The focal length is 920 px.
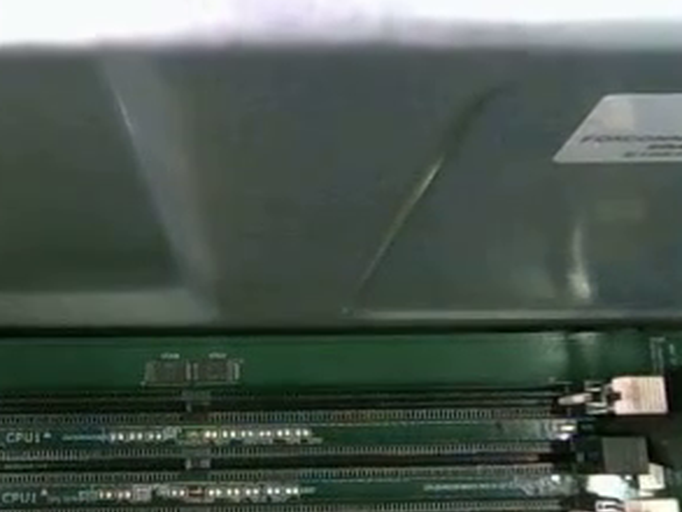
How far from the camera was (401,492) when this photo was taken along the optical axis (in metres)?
0.172

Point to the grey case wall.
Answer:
[257,189]

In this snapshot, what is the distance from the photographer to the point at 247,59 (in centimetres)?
3.1

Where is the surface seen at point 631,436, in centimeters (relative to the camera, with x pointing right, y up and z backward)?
(5.1, -3.2, -16.7)

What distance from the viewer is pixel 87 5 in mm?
30

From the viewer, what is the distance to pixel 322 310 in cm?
16.2

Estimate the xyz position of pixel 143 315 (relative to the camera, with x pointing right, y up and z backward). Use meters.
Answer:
(-0.036, -0.011, -0.168)

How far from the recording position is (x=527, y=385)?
6.85 inches

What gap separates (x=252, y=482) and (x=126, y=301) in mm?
41

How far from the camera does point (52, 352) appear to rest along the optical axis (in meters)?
0.171

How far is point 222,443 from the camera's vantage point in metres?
0.171

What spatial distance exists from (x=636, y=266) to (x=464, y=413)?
5.4 cm

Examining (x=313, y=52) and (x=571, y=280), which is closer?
(x=313, y=52)

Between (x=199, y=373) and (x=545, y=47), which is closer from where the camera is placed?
(x=545, y=47)

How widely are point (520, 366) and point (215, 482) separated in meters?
0.061

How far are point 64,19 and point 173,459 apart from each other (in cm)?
14.8

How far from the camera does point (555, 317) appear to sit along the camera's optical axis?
17.6 cm

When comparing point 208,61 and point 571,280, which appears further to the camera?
point 571,280
